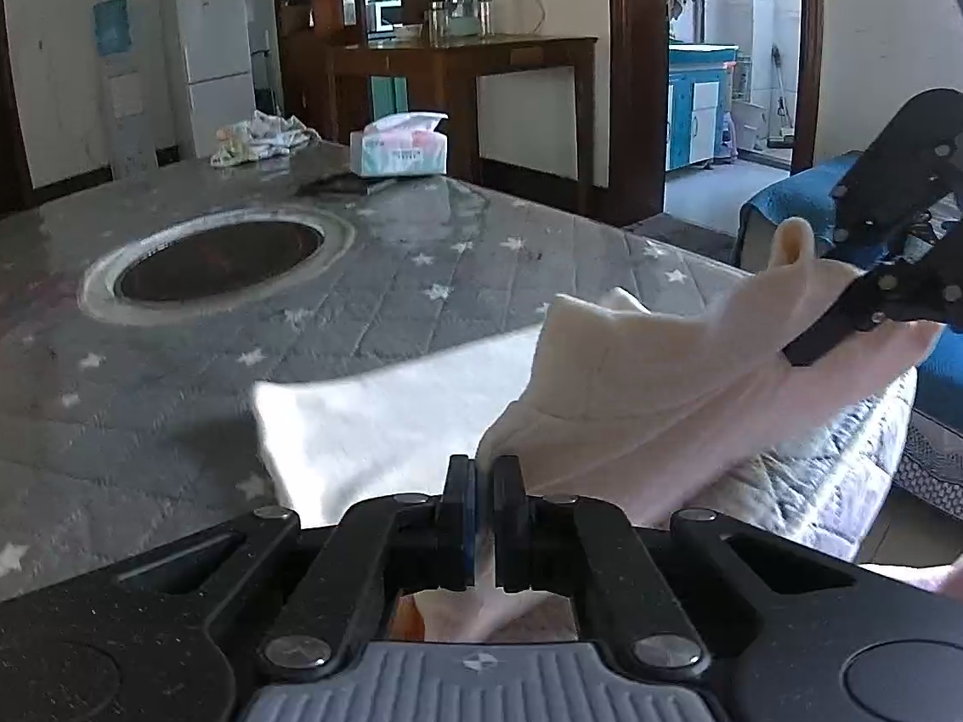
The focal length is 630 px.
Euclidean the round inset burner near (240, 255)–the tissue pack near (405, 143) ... 28.3 centimetres
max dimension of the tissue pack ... 13.0 centimetres
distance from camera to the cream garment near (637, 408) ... 18.3 centimetres
